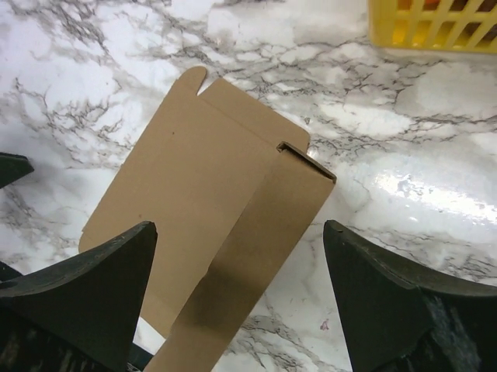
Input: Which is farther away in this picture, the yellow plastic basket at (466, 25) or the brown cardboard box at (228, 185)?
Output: The brown cardboard box
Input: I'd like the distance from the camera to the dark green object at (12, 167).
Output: About 28.0 centimeters
